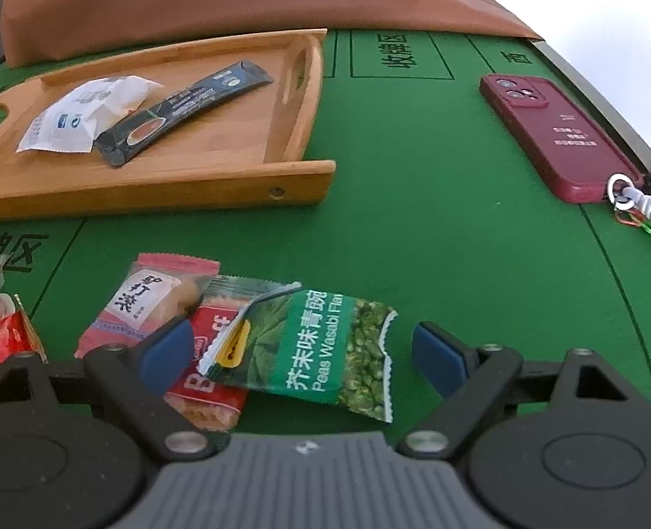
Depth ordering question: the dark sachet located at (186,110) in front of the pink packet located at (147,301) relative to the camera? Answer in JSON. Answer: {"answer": false}
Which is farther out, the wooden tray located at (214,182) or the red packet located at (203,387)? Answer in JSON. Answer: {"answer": "wooden tray"}
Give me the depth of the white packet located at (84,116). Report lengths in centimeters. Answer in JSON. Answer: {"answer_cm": 25.9}
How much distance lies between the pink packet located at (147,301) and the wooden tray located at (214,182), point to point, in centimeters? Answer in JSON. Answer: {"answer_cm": 8.1}
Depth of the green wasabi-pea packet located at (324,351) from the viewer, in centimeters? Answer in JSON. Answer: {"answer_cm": 15.1}
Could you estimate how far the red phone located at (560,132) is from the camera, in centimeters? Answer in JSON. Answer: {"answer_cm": 26.1}
